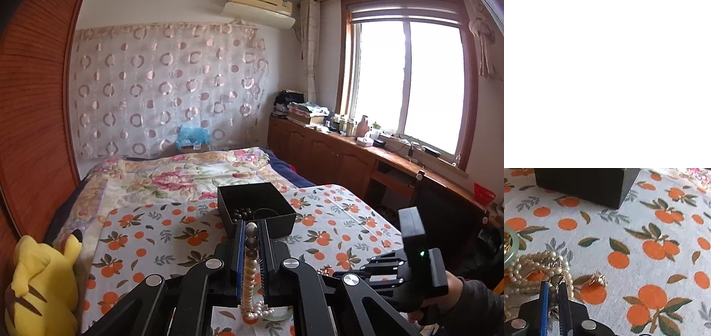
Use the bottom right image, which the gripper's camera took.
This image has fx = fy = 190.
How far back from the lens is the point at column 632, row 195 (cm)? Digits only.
25.7
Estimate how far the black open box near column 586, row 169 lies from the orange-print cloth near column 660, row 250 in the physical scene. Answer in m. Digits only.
0.122
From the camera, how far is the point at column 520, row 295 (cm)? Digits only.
13.9
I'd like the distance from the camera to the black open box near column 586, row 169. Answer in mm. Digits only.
200
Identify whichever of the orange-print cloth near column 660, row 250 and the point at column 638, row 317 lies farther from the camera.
orange-print cloth near column 660, row 250
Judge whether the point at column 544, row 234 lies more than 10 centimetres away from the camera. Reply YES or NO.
YES
